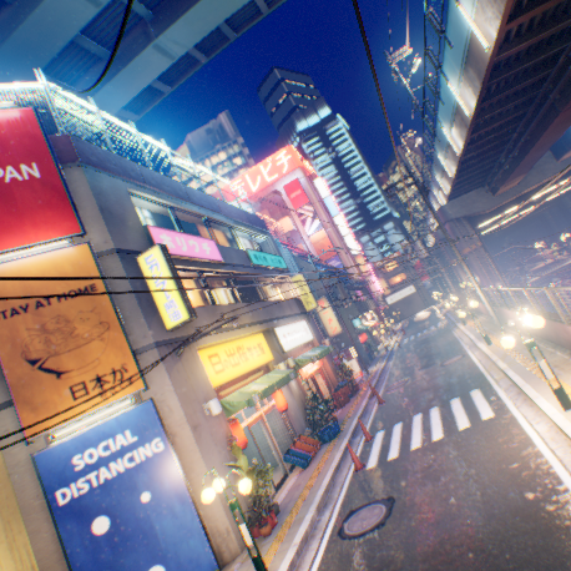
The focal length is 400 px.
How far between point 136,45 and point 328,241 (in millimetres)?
39361

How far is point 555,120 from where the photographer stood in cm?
1717

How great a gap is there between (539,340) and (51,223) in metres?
16.9

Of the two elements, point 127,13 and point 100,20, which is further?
point 100,20

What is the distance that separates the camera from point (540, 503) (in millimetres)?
6600

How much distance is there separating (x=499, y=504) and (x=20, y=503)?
9.84 m

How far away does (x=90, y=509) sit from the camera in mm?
9567

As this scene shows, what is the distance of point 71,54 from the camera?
23.2 m

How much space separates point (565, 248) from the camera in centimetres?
3731

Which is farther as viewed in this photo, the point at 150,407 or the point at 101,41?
the point at 101,41

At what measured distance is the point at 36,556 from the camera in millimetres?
9178

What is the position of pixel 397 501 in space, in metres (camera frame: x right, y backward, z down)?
(2.59, -9.26, 4.91)

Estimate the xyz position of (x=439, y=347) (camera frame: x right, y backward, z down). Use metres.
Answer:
(10.39, -26.33, 4.07)

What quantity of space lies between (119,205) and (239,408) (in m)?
7.50

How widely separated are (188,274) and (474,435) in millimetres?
11332

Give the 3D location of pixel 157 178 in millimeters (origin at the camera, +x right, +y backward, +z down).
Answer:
(-5101, -16289, -4356)

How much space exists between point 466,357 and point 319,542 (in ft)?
43.5

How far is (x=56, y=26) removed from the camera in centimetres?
1968

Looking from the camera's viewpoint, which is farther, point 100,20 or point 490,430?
point 100,20

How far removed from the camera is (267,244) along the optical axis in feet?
88.4

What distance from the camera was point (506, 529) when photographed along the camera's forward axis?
6.45 meters

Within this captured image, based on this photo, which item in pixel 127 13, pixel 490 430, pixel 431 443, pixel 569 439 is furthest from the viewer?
pixel 431 443

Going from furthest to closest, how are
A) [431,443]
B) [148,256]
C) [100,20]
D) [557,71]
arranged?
[100,20] → [557,71] → [148,256] → [431,443]
